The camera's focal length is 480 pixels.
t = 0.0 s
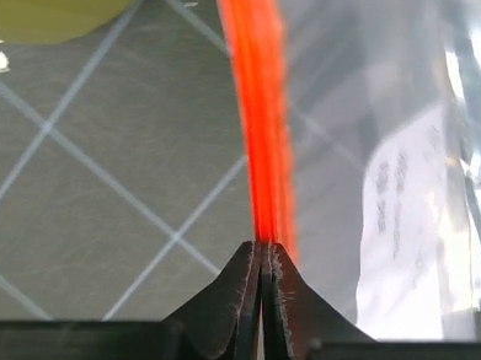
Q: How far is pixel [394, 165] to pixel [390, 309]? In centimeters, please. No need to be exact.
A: About 9 cm.
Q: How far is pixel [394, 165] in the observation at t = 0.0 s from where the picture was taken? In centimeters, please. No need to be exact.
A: About 27 cm.
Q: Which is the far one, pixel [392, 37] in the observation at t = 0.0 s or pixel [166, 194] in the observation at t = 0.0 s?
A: Pixel [166, 194] in the observation at t = 0.0 s.
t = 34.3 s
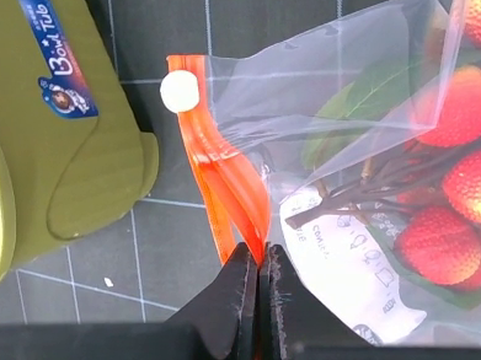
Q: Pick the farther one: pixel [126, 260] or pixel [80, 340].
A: Pixel [126, 260].
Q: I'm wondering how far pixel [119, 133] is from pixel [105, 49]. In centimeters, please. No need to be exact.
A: About 10 cm.
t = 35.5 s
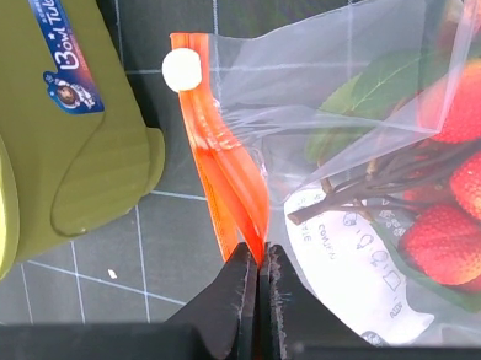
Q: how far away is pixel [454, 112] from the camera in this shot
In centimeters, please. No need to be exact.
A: About 27 cm.
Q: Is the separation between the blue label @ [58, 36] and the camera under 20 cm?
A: No.
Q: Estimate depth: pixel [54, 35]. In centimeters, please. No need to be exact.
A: About 35 cm.
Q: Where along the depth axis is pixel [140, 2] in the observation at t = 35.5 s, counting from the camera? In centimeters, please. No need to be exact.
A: About 41 cm.
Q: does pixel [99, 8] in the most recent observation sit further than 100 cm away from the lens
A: No.
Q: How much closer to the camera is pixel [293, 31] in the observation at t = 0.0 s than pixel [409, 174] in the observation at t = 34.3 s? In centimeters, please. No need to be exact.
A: 5 cm.
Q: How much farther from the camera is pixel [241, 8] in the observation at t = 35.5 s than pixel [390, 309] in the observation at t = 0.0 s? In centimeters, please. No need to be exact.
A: 8 cm.
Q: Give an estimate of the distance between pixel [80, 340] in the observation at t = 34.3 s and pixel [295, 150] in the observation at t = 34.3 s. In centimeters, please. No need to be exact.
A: About 32 cm.
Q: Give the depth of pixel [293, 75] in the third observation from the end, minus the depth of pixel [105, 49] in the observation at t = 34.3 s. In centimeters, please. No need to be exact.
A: -17 cm.
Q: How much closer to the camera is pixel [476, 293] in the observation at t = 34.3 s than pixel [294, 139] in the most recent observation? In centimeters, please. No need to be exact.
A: 5 cm.
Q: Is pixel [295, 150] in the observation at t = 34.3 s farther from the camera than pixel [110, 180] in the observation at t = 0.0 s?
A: Yes.
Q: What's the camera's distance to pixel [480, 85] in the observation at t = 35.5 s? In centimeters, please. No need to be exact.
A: About 26 cm.
